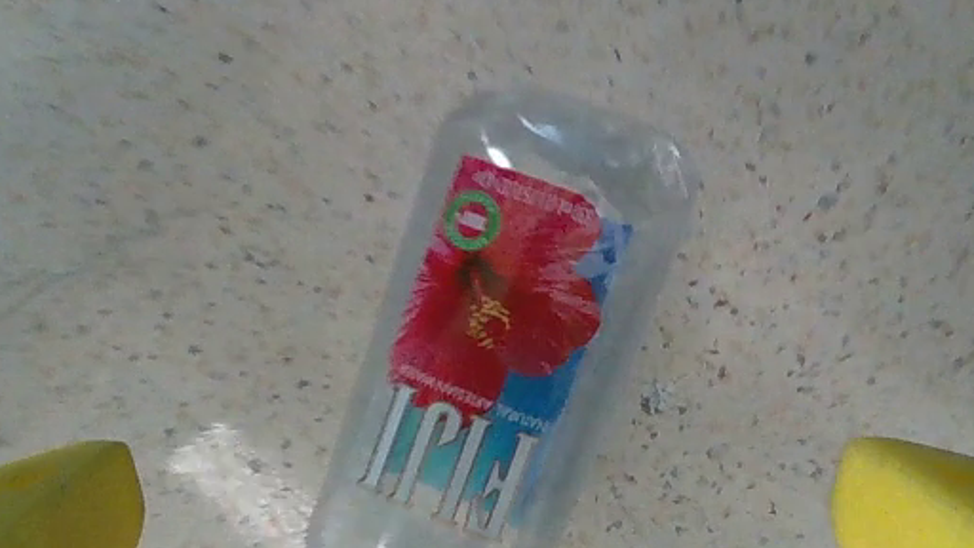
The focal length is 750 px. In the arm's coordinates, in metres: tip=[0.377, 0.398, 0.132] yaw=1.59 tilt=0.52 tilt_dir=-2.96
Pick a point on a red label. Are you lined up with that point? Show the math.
Red label: pixel (501, 303)
Going straight down, the gripper lands at: (510, 385)
Offset right in the picture ≈ -0.002 m
Offset up in the picture ≈ 0.017 m
Picture right, in the arm's axes = (cos(yaw), sin(yaw)) = (cos(1.59), sin(1.59)) = (-0.019, 1.000)
Picture up, in the arm's axes = (-sin(yaw), cos(yaw)) = (-1.000, -0.019)
Move = offset right × picture right + offset up × picture up = -0.002 × (-0.019, 1.000) + 0.017 × (-1.000, -0.019) = (-0.017, -0.002) m
Goal = tip + move = (0.377, 0.398) + (-0.017, -0.002) = (0.360, 0.396) m
Length of the move = √((-0.017)² + (-0.002)²) = 0.017 m
Lined up (within 0.02 m)? 0.017 < 0.02, so yes
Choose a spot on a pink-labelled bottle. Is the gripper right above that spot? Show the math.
Pink-labelled bottle: pixel (552, 214)
Going straight down, the gripper lands at: (510, 385)
Offset right in the picture ≈ 0.010 m
Offset up in the picture ≈ 0.035 m
Picture right, in the arm's axes = (cos(yaw), sin(yaw)) = (cos(1.59), sin(1.59)) = (-0.019, 1.000)
Picture up, in the arm's axes = (-sin(yaw), cos(yaw)) = (-1.000, -0.019)
Move = offset right × picture right + offset up × picture up = 0.010 × (-0.019, 1.000) + 0.035 × (-1.000, -0.019) = (-0.035, 0.009) m
Goal = tip + move = (0.377, 0.398) + (-0.035, 0.009) = (0.342, 0.407) m
Length of the move = √((-0.035)² + 0.009²) = 0.036 m
Lined up (within 0.02 m)? 0.036 ≥ 0.02, so no
